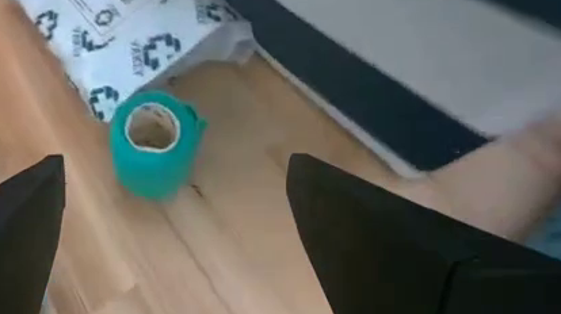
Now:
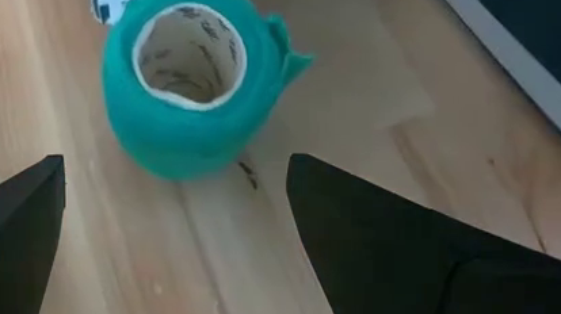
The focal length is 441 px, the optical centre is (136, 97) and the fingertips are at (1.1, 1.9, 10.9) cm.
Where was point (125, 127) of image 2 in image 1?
[126, 170]
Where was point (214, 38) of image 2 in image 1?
[161, 117]
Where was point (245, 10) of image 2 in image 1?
[173, 101]
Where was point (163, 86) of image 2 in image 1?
[143, 144]
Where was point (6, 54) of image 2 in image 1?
[39, 148]
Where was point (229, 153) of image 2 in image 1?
[182, 176]
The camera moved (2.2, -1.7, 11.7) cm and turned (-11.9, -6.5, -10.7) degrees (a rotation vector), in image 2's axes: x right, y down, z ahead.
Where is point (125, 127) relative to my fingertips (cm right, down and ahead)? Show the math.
In image 1: (126, 170)
Lens distortion: small
With the camera's turn undone = (126, 170) rotated by (11.9, 6.5, 10.7) degrees = (171, 80)
Parallax in y = 80 - 127 = -47 px
Pixels from centre = 80 - 97 = -17 px
Depth = (focal length × move down - pixels from centre × move ahead) / parallax = (441 × (-1.7) - (-17) × 11.7) / (-47) = (-749.7 - (-198.9)) / (-47) = -550.8 / (-47) = 11.7 cm
Right of the camera = (x - centre x) × depth / focal length = (125 - 136) × 11.7 / 441 = -0.3 cm
Down from the camera = (y - centre y) × depth / focal length = (127 - 97) × 11.7 / 441 = 0.8 cm
From the fingertips = (right, down, depth) - fingertips = (-0.3, 0.8, 11.7) - (1.1, 1.9, 10.9) = (-1.4, -1.1, 0.8) cm
Would the fingertips close on that exact spot? maybe
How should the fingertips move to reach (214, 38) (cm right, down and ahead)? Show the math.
In image 1: (161, 117)
Lens distortion: small
With the camera's turn undone = (161, 117) rotated by (11.9, 6.5, 10.7) degrees = (217, 34)
Parallax in y = 34 - 38 = -4 px, too small to triangulate
Depth ≈ 11.9 cm
Right of the camera = (x - centre x) × depth / focal length = (214 - 136) × 11.9 / 441 = 2.1 cm
Down from the camera = (y - centre y) × depth / focal length = (38 - 97) × 11.9 / 441 = -1.6 cm
From the fingertips = (right, down, depth) - fingertips = (2.1, -1.6, 11.9) - (1.1, 1.9, 10.9) = (1.0, -3.5, 1.0) cm
Would the fingertips close on that exact spot? no
